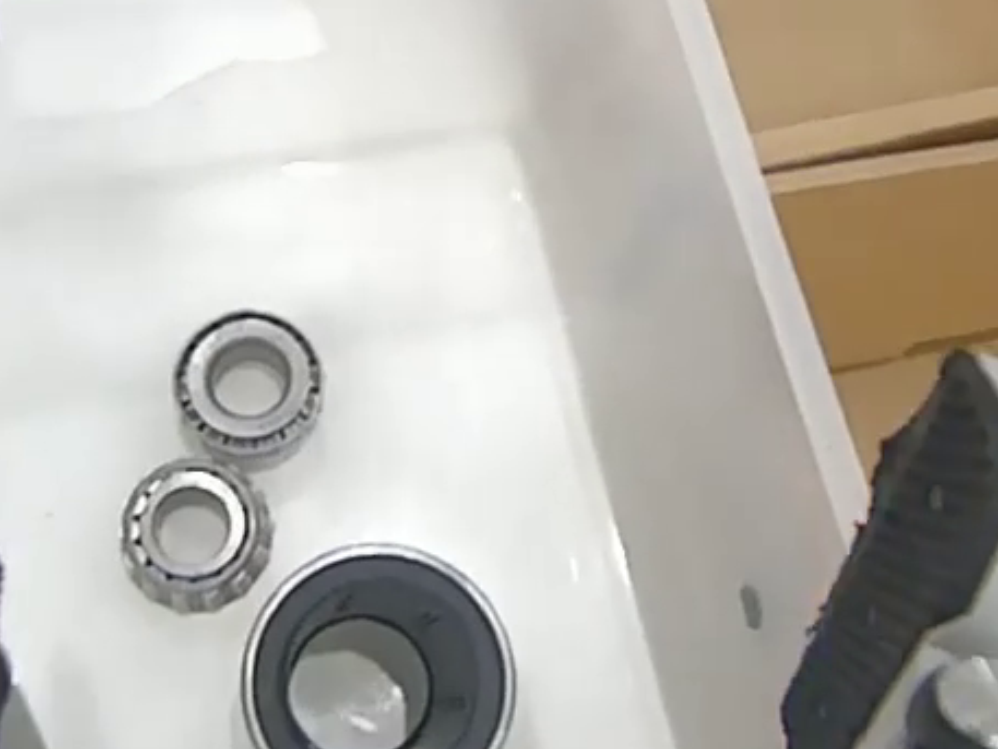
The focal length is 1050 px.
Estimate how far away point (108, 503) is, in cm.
26.6
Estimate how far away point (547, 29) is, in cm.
26.7
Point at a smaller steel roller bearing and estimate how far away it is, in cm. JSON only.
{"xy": [191, 538], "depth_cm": 25.9}
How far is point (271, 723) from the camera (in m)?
0.189
